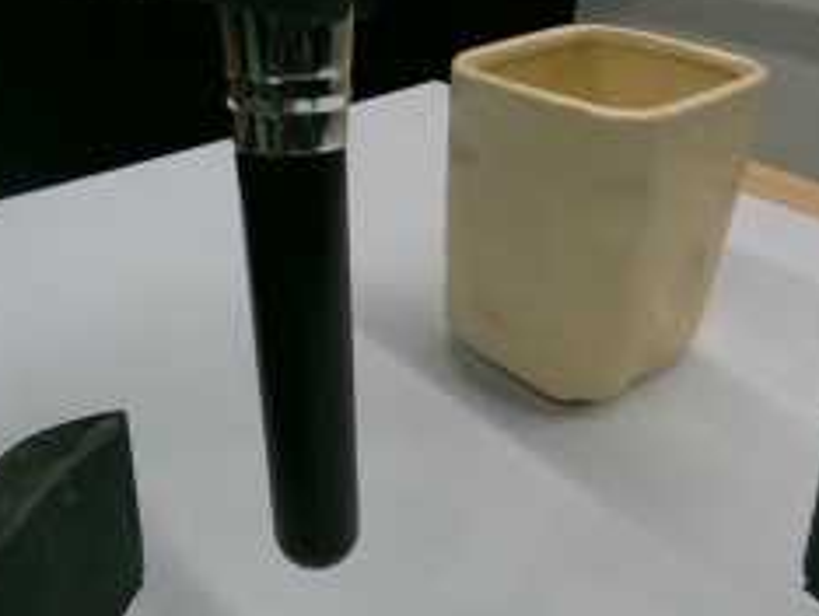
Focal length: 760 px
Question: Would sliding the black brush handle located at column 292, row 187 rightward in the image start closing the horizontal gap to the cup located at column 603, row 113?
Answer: Yes

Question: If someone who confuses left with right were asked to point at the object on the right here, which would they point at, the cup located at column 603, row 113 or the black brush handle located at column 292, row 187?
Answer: The black brush handle

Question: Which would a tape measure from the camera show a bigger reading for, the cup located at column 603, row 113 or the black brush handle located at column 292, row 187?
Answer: The cup

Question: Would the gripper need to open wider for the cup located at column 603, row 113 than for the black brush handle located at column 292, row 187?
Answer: Yes

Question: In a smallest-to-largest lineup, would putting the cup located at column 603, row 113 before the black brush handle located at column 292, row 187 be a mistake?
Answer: Yes

